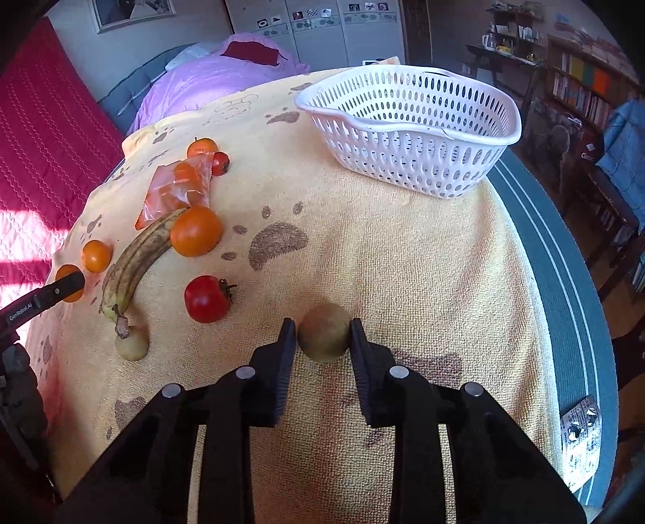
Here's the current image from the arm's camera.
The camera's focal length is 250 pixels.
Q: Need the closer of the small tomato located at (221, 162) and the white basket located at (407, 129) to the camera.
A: The white basket.
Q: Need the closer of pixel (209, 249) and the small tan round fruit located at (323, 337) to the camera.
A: The small tan round fruit located at (323, 337).
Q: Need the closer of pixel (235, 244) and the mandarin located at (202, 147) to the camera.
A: Pixel (235, 244).
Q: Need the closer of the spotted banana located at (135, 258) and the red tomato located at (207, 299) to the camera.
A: The red tomato.
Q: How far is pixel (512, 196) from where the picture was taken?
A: 16.9 cm.
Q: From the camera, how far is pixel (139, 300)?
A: 17.0 cm.
